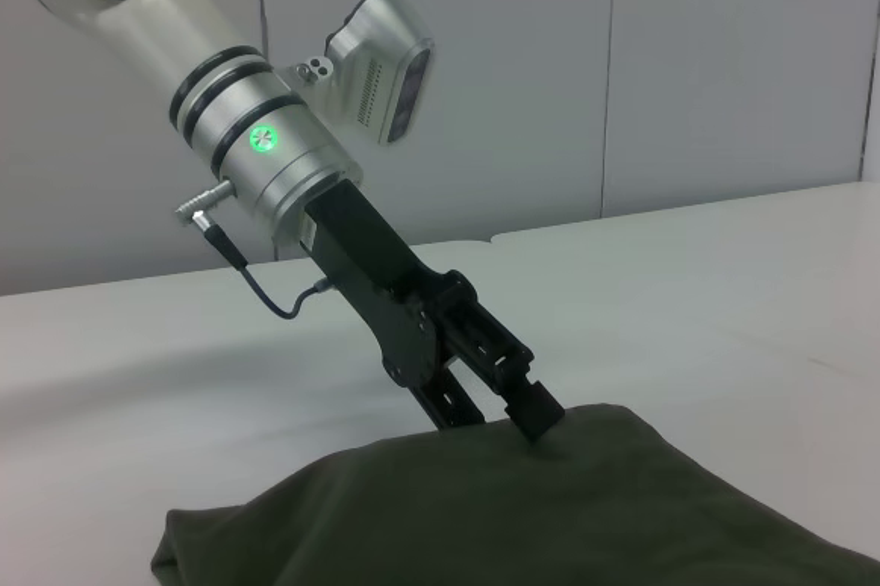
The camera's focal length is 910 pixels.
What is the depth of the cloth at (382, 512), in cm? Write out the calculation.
Actual size ≈ 26.2 cm
Endpoints: (171, 512), (773, 512)
Size in pixels = 773 - 171 = 602 px
Depth = focal length * actual size / size in pixels = 910 * 26.2 / 602 = 39.6 cm
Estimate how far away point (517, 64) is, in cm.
98.0
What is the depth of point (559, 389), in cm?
55.2
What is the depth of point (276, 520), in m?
0.402
